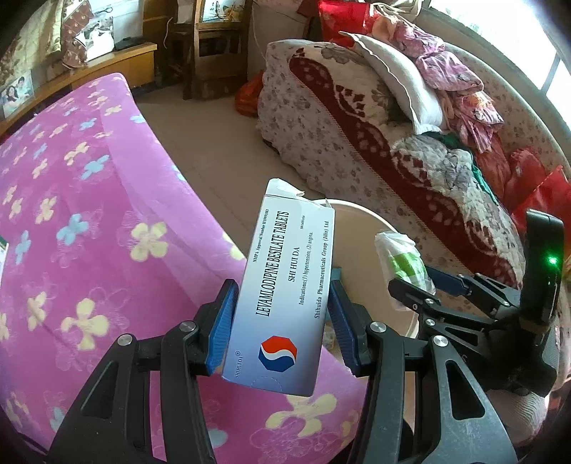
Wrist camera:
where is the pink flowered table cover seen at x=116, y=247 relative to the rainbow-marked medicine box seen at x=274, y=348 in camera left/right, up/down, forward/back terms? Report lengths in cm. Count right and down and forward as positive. -13.8, -4.3, 5.5
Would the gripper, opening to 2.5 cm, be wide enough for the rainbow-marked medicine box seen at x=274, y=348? Nope
